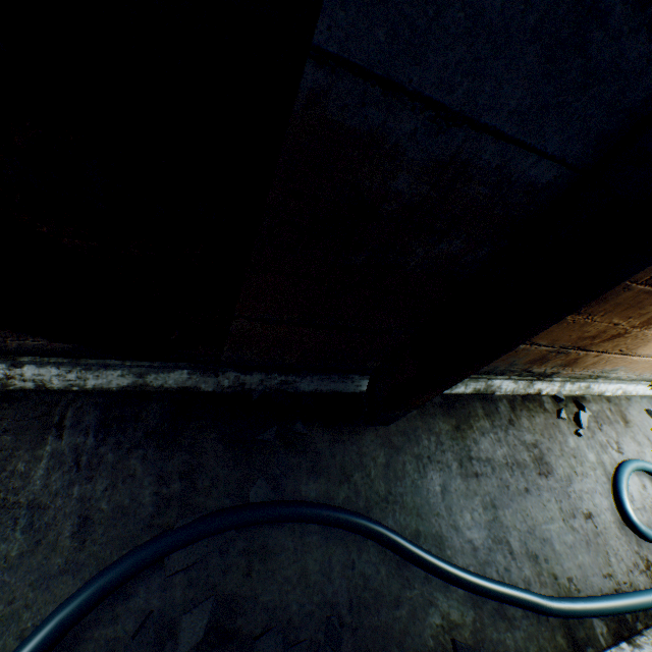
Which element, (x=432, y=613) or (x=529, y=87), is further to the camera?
(x=432, y=613)

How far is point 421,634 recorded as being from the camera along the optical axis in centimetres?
155

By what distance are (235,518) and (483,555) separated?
57.5 inches

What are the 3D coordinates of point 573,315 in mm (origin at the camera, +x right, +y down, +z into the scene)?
(1423, -62, 1878)

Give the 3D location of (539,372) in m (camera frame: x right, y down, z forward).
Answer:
(1.73, 0.38, 2.64)

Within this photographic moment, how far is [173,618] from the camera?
4.16 feet

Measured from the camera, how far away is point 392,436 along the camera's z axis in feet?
6.87

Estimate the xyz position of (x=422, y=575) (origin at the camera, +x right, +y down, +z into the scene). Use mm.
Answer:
(502, 1299, 1700)

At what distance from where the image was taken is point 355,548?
1.65 metres

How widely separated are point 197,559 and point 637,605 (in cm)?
258

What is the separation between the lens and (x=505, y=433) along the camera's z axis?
248 centimetres

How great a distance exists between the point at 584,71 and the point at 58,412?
223 cm

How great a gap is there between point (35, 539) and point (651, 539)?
12.1ft

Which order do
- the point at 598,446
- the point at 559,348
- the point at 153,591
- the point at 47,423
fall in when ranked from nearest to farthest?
the point at 153,591
the point at 47,423
the point at 559,348
the point at 598,446

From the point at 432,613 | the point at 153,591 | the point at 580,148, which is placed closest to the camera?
the point at 580,148

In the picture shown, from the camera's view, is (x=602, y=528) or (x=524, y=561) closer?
(x=524, y=561)

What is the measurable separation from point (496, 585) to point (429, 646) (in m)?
0.48

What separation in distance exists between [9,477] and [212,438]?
78 centimetres

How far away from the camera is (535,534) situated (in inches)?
82.4

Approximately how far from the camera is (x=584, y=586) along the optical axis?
202 cm

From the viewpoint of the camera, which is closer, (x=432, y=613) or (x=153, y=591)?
(x=153, y=591)

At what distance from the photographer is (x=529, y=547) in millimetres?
2023

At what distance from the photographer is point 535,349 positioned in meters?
2.23
